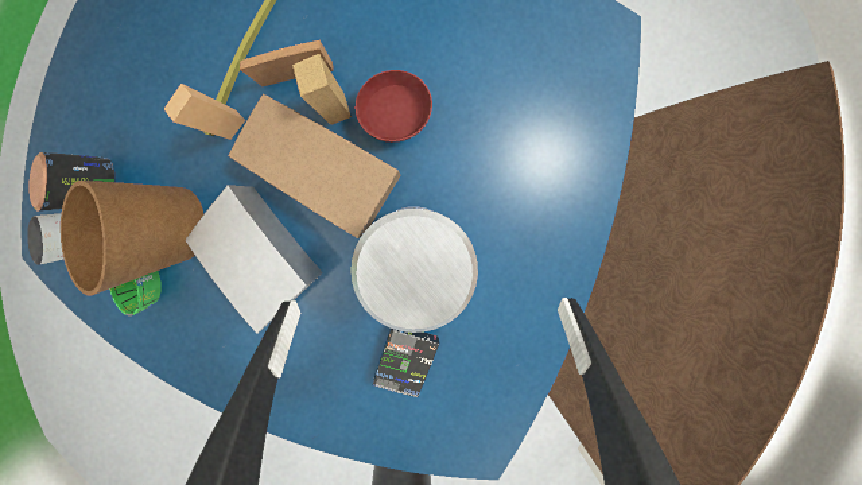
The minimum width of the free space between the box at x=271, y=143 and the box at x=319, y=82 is 0.8cm.
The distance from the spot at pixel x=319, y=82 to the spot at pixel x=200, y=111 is 11.5cm.
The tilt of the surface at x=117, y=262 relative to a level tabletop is 88°.
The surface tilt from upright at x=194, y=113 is 0°.
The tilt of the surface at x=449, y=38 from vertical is 90°.
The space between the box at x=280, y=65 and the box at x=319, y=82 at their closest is 2.6cm.
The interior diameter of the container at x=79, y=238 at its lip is 8.3cm.
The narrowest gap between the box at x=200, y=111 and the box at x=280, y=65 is 3.6cm.
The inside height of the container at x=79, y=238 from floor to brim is 13.1cm.
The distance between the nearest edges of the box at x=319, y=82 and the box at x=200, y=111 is 8.6cm.
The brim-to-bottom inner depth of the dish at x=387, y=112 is 2.0cm.
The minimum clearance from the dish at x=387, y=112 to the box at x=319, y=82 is 0.8cm.
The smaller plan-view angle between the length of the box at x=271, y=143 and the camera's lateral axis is 32°.
